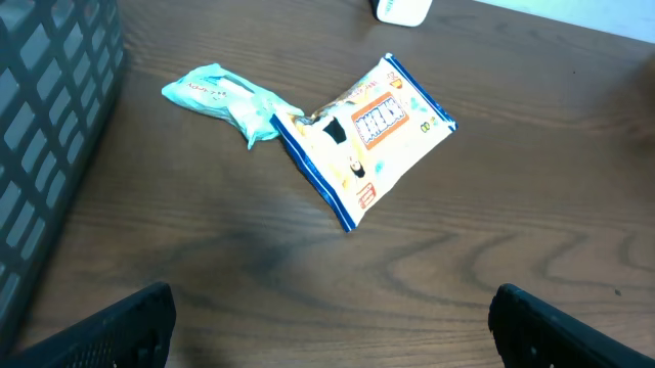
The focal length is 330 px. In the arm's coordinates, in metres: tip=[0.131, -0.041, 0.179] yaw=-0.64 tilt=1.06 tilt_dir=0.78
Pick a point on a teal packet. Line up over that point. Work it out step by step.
Teal packet: pixel (210, 91)
Going straight down, the gripper lands at: (260, 363)
Offset right in the picture ≈ -0.084 m
Offset up in the picture ≈ 0.239 m
Picture right, in the arm's axes = (cos(yaw), sin(yaw)) = (cos(-0.64), sin(-0.64)) = (0.802, -0.597)
Picture up, in the arm's axes = (-sin(yaw), cos(yaw)) = (0.597, 0.802)
Move = offset right × picture right + offset up × picture up = -0.084 × (0.802, -0.597) + 0.239 × (0.597, 0.802) = (0.075, 0.242) m
Target = tip + move = (0.131, -0.041) + (0.075, 0.242) = (0.206, 0.201) m
Length of the move = √(0.075² + 0.242²) = 0.253 m
Lined up before the move (within 0.02 m)? 0.253 ≥ 0.02, so no
